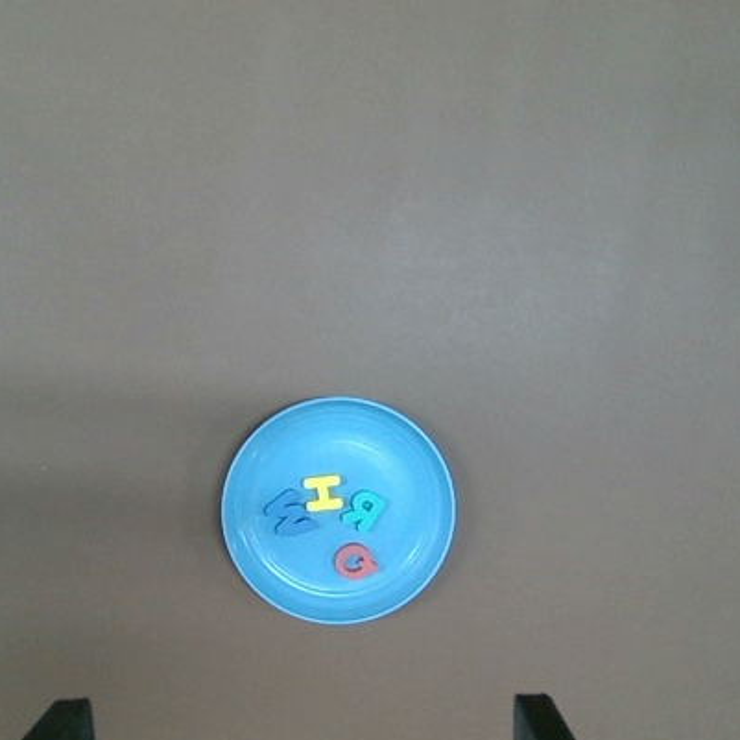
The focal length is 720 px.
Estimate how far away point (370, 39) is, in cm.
56.6
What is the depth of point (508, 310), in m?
0.602
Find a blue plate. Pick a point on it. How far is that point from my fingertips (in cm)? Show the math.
Where the fingertips would meet: pixel (305, 705), depth ≈ 16.4 cm
Blue plate: pixel (338, 497), depth ≈ 61.5 cm
Ahead = object depth − fingertip depth = 61.5 − 16.4 = 45.1 cm
Right of the fingertips ≈ -0.1 cm
Down from the fingertips ≈ -1.5 cm
Straight-line distance = √(ahead² + right² + down²) = √(45.1² + (-0.1)² + (-1.5)²) = 45.1 cm
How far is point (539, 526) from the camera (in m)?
0.632
